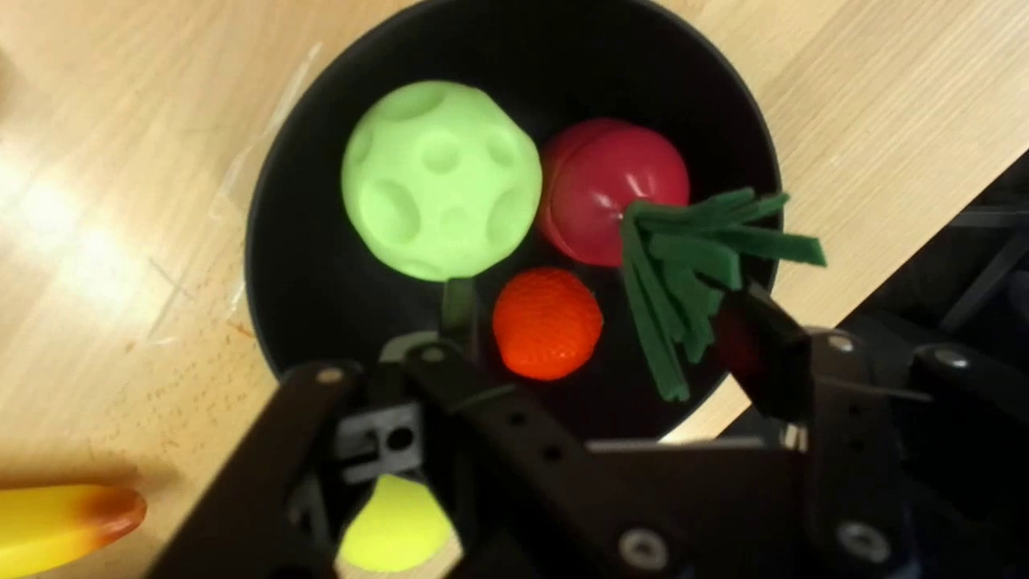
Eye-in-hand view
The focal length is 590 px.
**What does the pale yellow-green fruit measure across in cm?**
6.2

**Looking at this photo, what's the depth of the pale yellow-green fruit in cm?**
17.0

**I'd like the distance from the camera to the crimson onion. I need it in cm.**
18.7

